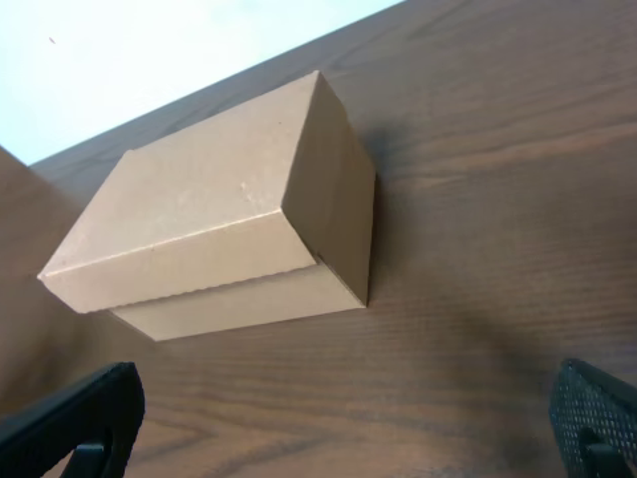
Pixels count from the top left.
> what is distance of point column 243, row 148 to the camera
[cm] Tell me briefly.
The estimated depth of point column 243, row 148 from the camera is 26.4 cm.
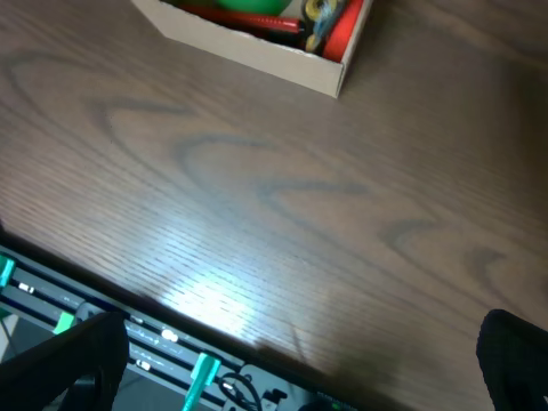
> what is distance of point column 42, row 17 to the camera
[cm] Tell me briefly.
The estimated depth of point column 42, row 17 from the camera is 40.3 cm.
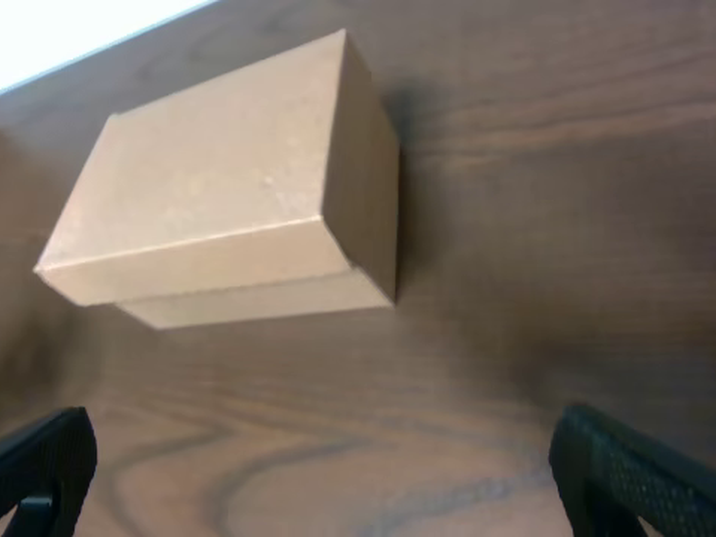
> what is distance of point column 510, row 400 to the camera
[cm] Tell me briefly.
The estimated depth of point column 510, row 400 from the camera is 24.2 cm.
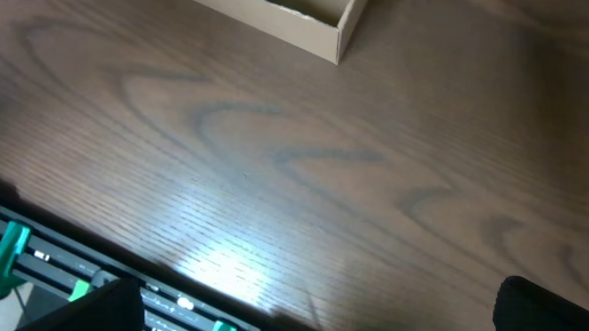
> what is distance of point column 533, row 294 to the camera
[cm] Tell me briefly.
The estimated depth of point column 533, row 294 from the camera is 7.6 cm.
